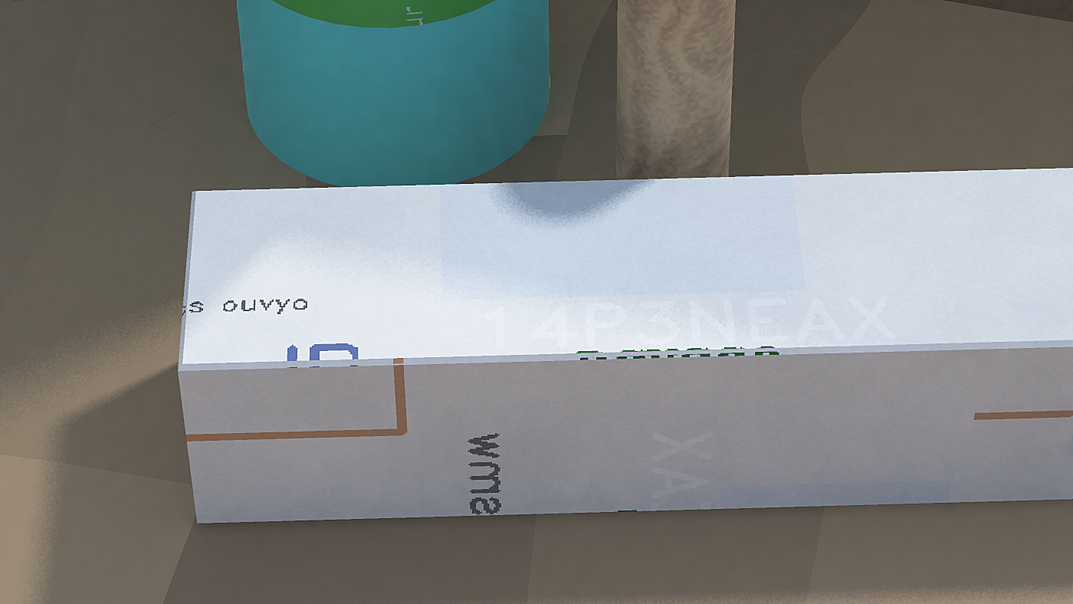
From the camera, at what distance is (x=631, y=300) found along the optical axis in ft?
1.70

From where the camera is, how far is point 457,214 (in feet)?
1.75

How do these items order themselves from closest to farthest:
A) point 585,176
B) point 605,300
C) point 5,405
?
point 605,300 < point 5,405 < point 585,176

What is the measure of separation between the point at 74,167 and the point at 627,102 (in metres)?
0.12

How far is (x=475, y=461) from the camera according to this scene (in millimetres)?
525

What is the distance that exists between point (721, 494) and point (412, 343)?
6.1 cm

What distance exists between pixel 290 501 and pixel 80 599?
0.04 meters

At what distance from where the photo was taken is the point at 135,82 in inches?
24.44

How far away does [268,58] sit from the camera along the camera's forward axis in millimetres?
587

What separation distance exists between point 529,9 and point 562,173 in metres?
0.03

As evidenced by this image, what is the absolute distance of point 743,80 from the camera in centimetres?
61.9

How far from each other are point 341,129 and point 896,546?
135 millimetres

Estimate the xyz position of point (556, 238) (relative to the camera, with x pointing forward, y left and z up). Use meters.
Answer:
(0.529, -0.003, 0.011)

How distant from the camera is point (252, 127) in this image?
610 millimetres

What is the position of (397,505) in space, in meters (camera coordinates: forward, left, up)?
(0.532, 0.024, -0.035)

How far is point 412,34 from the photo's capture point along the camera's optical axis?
57.0cm

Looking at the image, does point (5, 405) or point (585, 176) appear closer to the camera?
point (5, 405)

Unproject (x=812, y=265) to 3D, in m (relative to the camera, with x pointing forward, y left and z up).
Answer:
(0.524, -0.046, 0.006)

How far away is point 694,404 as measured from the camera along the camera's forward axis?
20.36 inches

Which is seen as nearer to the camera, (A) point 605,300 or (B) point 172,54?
(A) point 605,300

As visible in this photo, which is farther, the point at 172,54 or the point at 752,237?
the point at 172,54

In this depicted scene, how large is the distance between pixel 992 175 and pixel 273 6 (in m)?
0.14

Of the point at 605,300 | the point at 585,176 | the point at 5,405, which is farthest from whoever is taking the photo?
the point at 585,176
